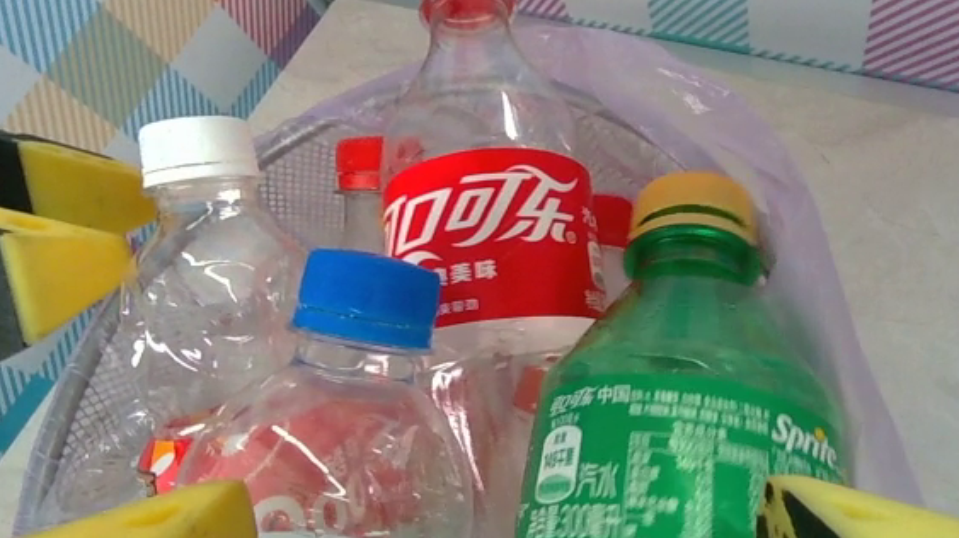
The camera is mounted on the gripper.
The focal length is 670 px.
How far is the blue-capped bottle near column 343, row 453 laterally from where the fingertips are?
Left by 3.1 cm
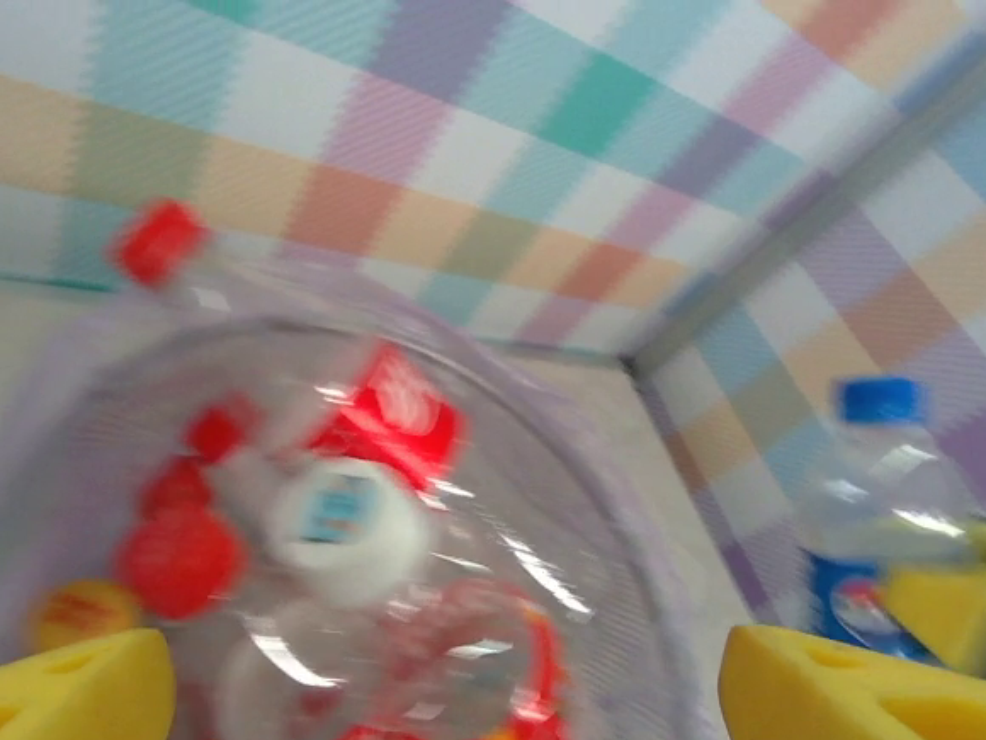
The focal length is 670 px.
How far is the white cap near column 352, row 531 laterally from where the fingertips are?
Left by 1.9 cm
